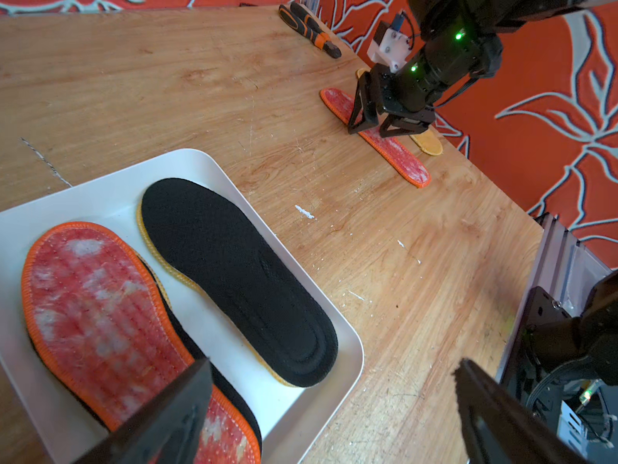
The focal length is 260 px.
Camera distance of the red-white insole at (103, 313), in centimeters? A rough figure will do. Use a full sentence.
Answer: In this image, the depth of the red-white insole at (103, 313) is roughly 20 centimeters.
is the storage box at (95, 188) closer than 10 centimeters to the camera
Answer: No.
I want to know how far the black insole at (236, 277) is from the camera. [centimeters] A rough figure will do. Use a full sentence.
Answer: In camera coordinates, the black insole at (236, 277) has a depth of 25 centimeters.
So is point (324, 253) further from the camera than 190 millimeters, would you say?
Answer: Yes.
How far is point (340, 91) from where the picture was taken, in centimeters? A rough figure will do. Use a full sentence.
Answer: Seen from the camera, point (340, 91) lies at a depth of 46 centimeters.
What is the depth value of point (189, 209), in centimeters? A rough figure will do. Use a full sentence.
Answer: Point (189, 209) is at a depth of 26 centimeters.
